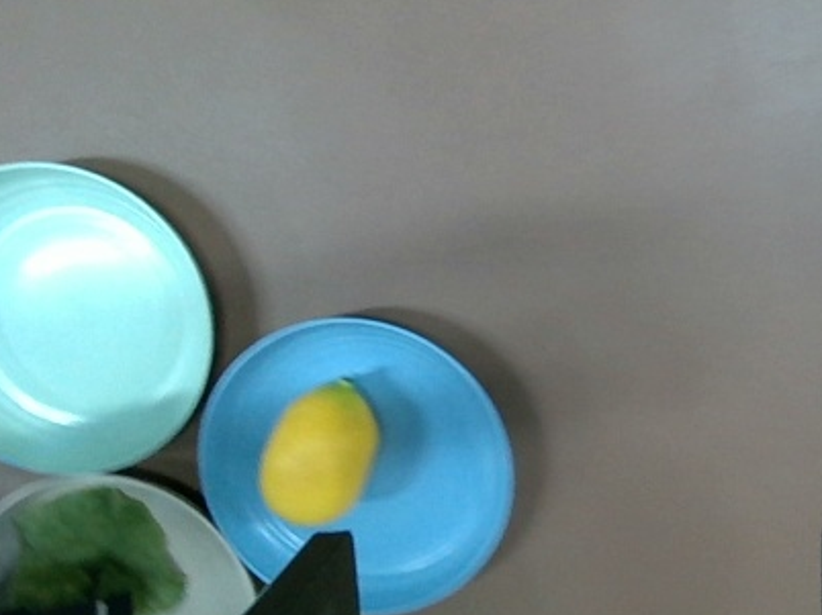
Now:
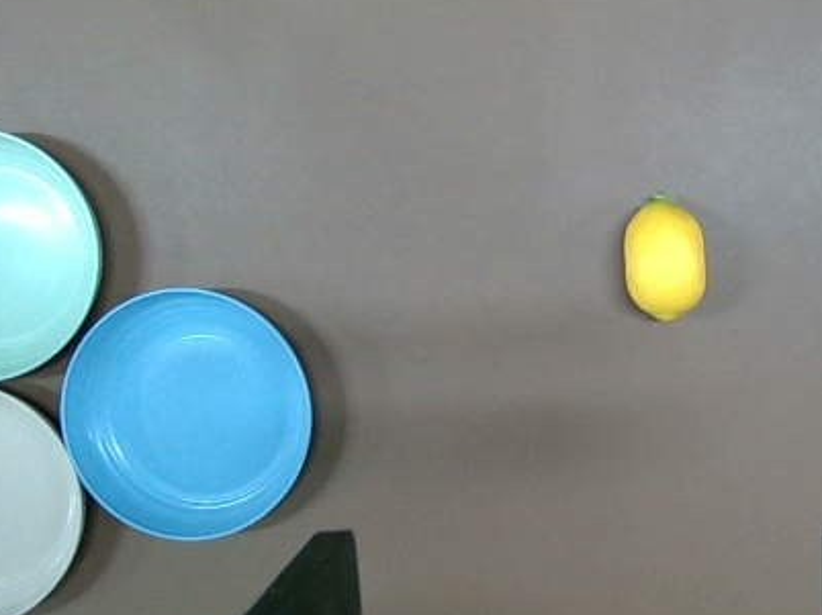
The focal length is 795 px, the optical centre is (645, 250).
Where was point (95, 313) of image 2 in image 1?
[218, 362]
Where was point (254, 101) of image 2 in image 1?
[355, 67]
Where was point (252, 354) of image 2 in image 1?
[417, 384]
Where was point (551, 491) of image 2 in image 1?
[806, 486]
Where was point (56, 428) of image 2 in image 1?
[201, 508]
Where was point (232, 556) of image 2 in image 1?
out of view
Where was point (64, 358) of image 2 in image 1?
[195, 423]
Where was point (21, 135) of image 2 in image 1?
[76, 163]
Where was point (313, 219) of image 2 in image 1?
[459, 206]
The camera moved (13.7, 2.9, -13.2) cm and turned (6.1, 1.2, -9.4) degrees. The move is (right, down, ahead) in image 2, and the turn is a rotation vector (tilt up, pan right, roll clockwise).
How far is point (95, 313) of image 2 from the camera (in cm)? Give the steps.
Same point in image 1: (218, 362)
Lens distortion: small
With the camera's turn undone = (218, 362) rotated by (-6.1, -1.2, 9.4) degrees = (169, 376)
Shift in x = 169 - 95 = 74 px
Pixels from centre = 169 - 645 = -476 px
Depth = (focal length · move right - pixels from centre · move ahead) / shift = (795 · 13.7 - (-476) · (-13.2)) / 74 = (10891.5 - 6283.2) / 74 = 4608.3 / 74 = 62.3 cm
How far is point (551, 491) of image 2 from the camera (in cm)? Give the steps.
Same point in image 1: (806, 486)
Lens distortion: small
With the camera's turn undone = (806, 486) rotated by (-6.1, -1.2, 9.4) degrees = (746, 603)
Shift in x = 746 - 551 = 195 px
Pixels from centre = 746 - 645 = 101 px
Depth = (focal length · move right - pixels from centre · move ahead) / shift = (795 · 13.7 - 101 · (-13.2)) / 195 = (10891.5 - (-1333.2)) / 195 = 12224.7 / 195 = 62.7 cm
